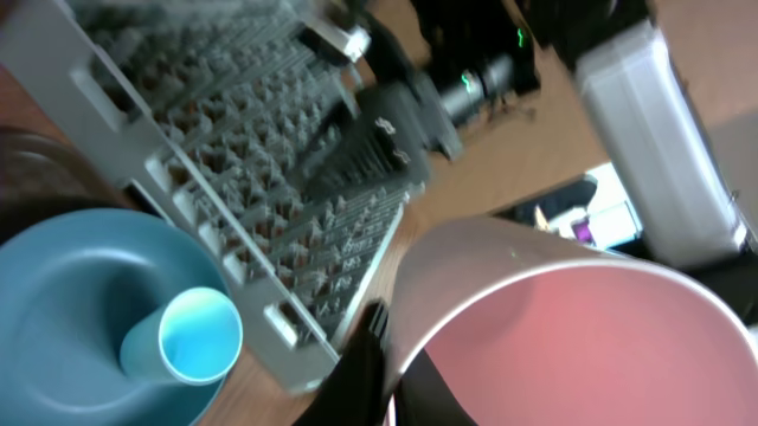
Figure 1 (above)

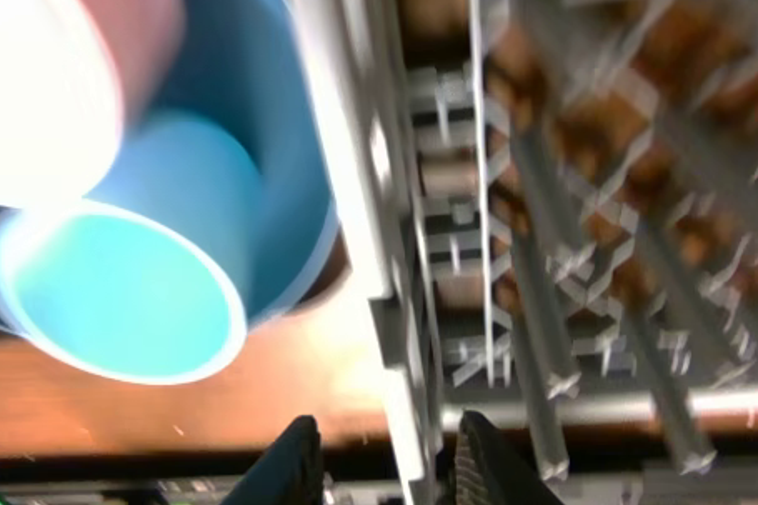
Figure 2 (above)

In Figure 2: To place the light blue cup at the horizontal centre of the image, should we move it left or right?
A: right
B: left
A
